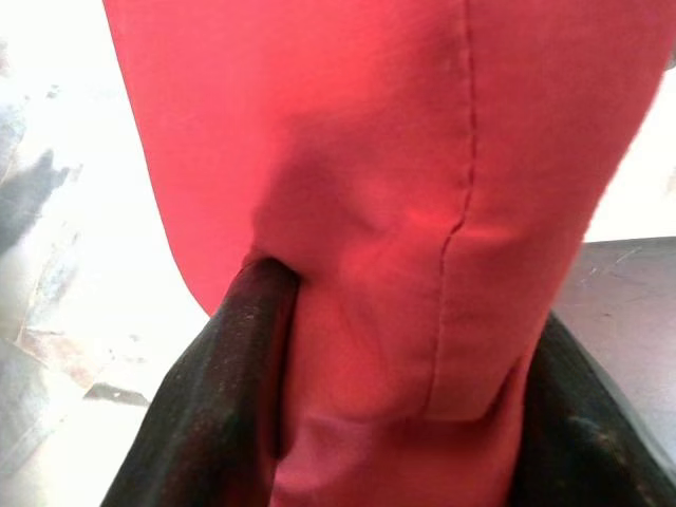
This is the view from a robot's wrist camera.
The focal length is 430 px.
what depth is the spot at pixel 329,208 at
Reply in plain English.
Looking through the camera, the spot at pixel 329,208 is about 6.6 centimeters away.
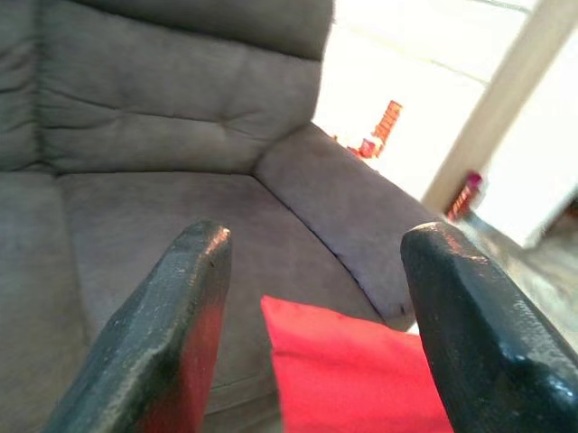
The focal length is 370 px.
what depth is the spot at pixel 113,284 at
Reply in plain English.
Looking through the camera, the spot at pixel 113,284 is about 51.2 centimeters away.
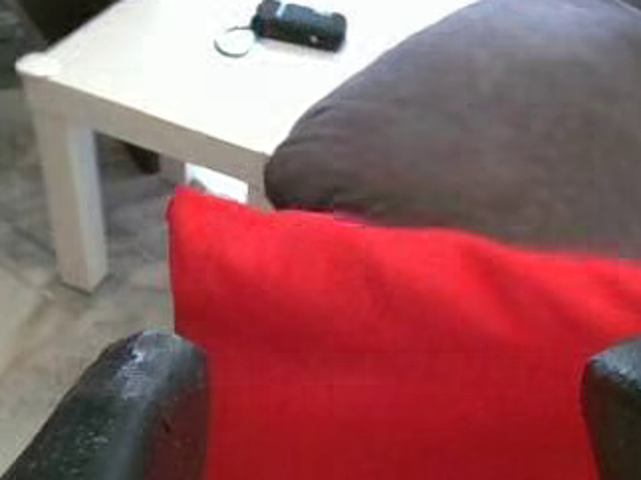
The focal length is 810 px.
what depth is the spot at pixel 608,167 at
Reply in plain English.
Looking through the camera, the spot at pixel 608,167 is about 55.7 centimeters away.
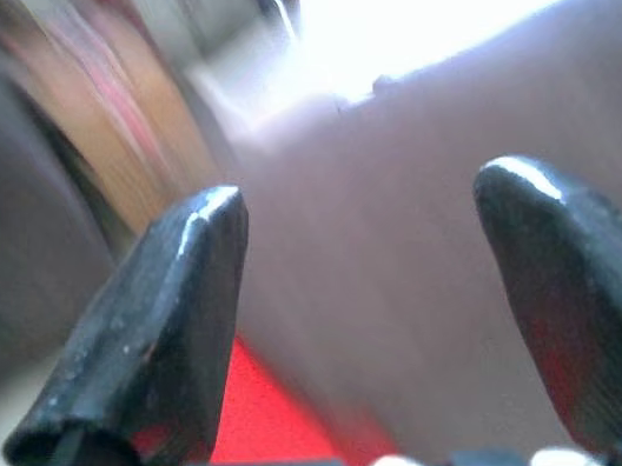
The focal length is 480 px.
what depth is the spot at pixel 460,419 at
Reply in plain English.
Looking through the camera, the spot at pixel 460,419 is about 29.9 centimeters away.
